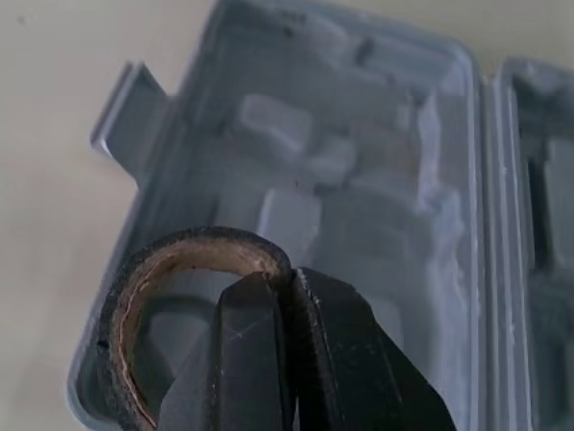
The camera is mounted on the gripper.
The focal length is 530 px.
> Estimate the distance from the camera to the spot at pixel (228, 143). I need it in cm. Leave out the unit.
21.1
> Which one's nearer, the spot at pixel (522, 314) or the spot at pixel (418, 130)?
spot at pixel (522, 314)
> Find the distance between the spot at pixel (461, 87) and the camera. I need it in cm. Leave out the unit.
24.8
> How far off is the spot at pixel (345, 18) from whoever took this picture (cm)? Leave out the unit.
24.4
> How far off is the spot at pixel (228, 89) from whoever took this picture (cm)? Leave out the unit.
23.3
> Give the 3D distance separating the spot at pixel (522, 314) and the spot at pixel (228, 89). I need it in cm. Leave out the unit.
14.5
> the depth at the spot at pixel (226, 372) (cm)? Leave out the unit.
6.3
